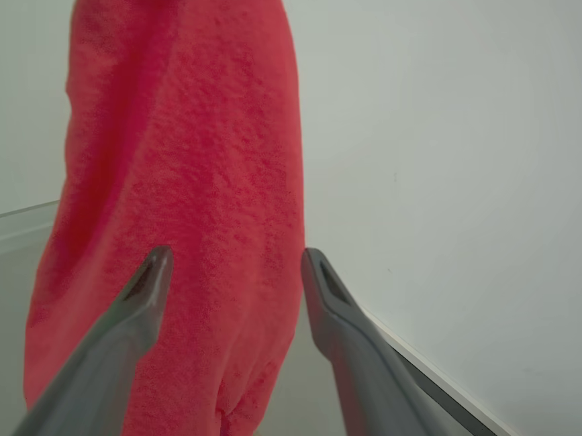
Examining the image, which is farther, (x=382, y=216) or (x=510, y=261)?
(x=382, y=216)

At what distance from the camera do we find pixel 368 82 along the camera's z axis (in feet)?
1.60

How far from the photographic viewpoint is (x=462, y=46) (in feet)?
1.40

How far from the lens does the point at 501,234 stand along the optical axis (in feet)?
1.48

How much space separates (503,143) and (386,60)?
0.18 metres

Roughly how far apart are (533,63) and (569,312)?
29.2 cm

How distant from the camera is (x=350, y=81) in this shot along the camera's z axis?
495 mm

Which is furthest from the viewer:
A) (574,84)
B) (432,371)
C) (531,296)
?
(432,371)

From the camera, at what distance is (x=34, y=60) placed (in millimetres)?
471

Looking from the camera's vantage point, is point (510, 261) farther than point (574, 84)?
Yes

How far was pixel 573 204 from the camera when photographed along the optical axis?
400mm

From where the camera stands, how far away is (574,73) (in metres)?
0.37

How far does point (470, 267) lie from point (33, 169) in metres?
0.74

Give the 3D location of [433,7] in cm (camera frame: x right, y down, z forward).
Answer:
(17.0, -25.4, 42.9)

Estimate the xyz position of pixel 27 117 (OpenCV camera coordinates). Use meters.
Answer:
(-0.451, -0.175, 0.504)

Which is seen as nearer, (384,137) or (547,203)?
(547,203)

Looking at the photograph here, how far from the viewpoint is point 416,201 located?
50.2cm

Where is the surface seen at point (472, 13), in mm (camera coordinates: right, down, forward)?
(205, -233, 408)

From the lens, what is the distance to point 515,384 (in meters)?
0.47

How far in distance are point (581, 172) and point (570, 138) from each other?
39 millimetres

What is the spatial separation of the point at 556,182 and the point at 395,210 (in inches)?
7.28

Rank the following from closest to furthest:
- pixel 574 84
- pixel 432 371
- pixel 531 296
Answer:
1. pixel 574 84
2. pixel 531 296
3. pixel 432 371

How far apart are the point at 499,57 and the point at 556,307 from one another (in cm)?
30.5
